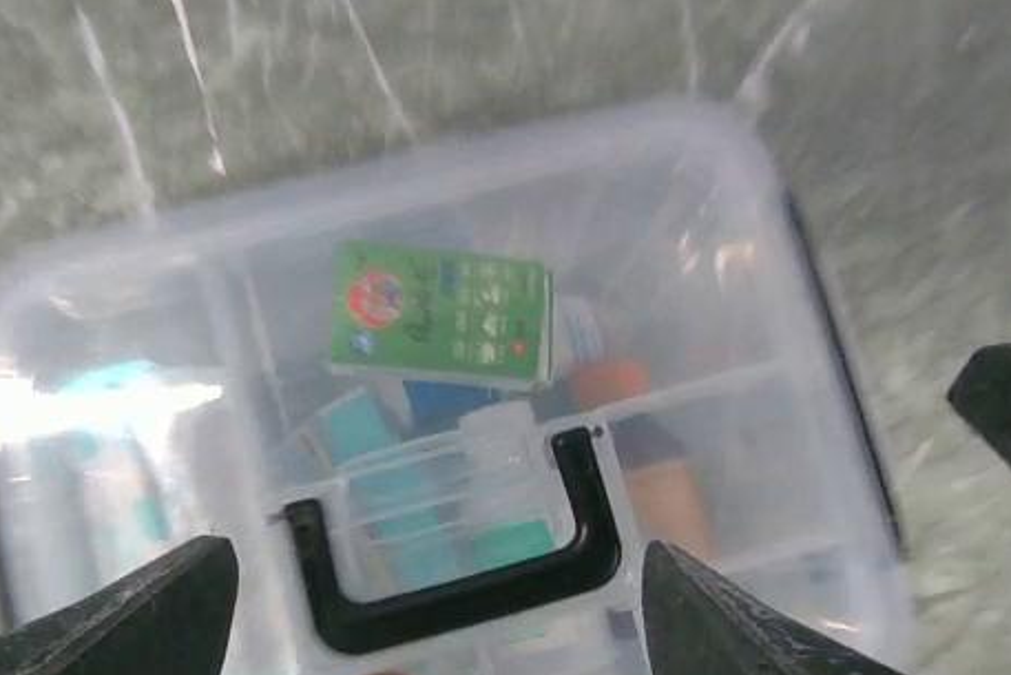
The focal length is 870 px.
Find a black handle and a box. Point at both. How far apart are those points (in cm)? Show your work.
Black handle: pixel (352, 627), depth ≈ 20.9 cm
Box: pixel (155, 401), depth ≈ 21.8 cm
Gap in the image plane ≈ 7.5 cm
Depth gap = 21.8 − 20.9 = 0.9 cm
Total distance = √(gap in the image plane² + depth gap²) = √(7.5² + 0.9²) = 7.6 cm
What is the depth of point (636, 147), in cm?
23.2
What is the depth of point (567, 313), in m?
0.229
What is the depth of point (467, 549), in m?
0.213
